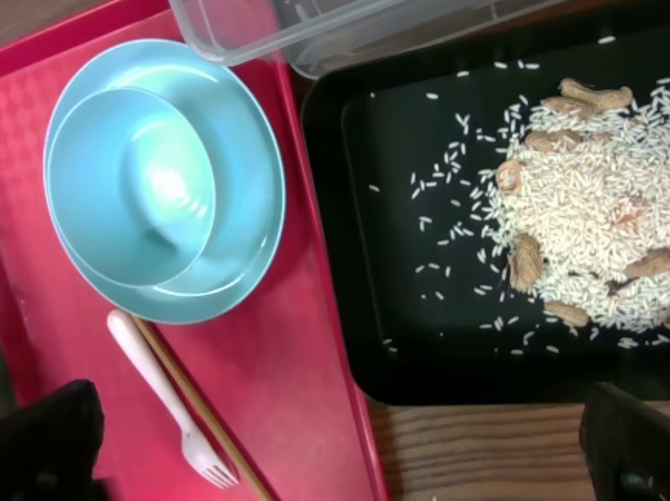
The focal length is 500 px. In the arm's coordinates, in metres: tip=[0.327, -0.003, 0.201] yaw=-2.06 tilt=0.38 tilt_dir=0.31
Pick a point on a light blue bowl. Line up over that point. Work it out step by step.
Light blue bowl: pixel (131, 184)
Going straight down, the gripper lands at: (441, 227)
Gap right in the picture ≈ -0.213 m
Gap up in the picture ≈ 0.018 m
Picture right, in the arm's axes = (cos(yaw), sin(yaw)) = (cos(-2.06), sin(-2.06)) = (-0.470, -0.883)
Picture up, in the arm's axes = (-sin(yaw), cos(yaw)) = (0.883, -0.470)
Move = gap right · picture right + gap up · picture up = -0.213 · (-0.470, -0.883) + 0.018 · (0.883, -0.470) = (0.116, 0.180) m
New position = tip + move = (0.327, -0.003) + (0.116, 0.180) = (0.443, 0.177) m
Distance to move = √(0.116² + 0.180²) = 0.214 m
Lined up already (within 0.02 m)? 0.214 ≥ 0.02, so no
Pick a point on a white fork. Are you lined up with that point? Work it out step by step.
White fork: pixel (203, 460)
Going straight down, the gripper lands at: (441, 227)
Gap right in the picture ≈ -0.165 m
Gap up in the picture ≈ -0.183 m
Picture right, in the arm's axes = (cos(yaw), sin(yaw)) = (cos(-2.06), sin(-2.06)) = (-0.470, -0.883)
Picture up, in the arm's axes = (-sin(yaw), cos(yaw)) = (0.883, -0.470)
Move = gap right · picture right + gap up · picture up = -0.165 · (-0.470, -0.883) + (-0.183) · (0.883, -0.470) = (-0.084, 0.232) m
New position = tip + move = (0.327, -0.003) + (-0.084, 0.232) = (0.243, 0.229) m
Distance to move = √((-0.084)² + 0.232²) = 0.247 m
Lined up (within 0.02 m)? 0.247 ≥ 0.02, so no
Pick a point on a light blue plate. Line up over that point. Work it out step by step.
Light blue plate: pixel (155, 67)
Going straight down, the gripper lands at: (441, 227)
Gap right in the picture ≈ -0.184 m
Gap up in the picture ≈ 0.095 m
Picture right, in the arm's axes = (cos(yaw), sin(yaw)) = (cos(-2.06), sin(-2.06)) = (-0.470, -0.883)
Picture up, in the arm's axes = (-sin(yaw), cos(yaw)) = (0.883, -0.470)
Move = gap right · picture right + gap up · picture up = -0.184 · (-0.470, -0.883) + 0.095 · (0.883, -0.470) = (0.170, 0.118) m
New position = tip + move = (0.327, -0.003) + (0.170, 0.118) = (0.497, 0.115) m
Distance to move = √(0.170² + 0.118²) = 0.207 m
Lined up already (within 0.02 m)? 0.207 ≥ 0.02, so no
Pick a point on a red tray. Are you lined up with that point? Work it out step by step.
Red tray: pixel (261, 356)
Going straight down, the gripper lands at: (441, 227)
Gap right in the picture ≈ -0.120 m
Gap up in the picture ≈ -0.099 m
Picture right, in the arm's axes = (cos(yaw), sin(yaw)) = (cos(-2.06), sin(-2.06)) = (-0.470, -0.883)
Picture up, in the arm's axes = (-sin(yaw), cos(yaw)) = (0.883, -0.470)
Move = gap right · picture right + gap up · picture up = -0.120 · (-0.470, -0.883) + (-0.099) · (0.883, -0.470) = (-0.031, 0.152) m
New position = tip + move = (0.327, -0.003) + (-0.031, 0.152) = (0.296, 0.149) m
Distance to move = √((-0.031)² + 0.152²) = 0.155 m
Lined up (within 0.02 m)? 0.155 ≥ 0.02, so no
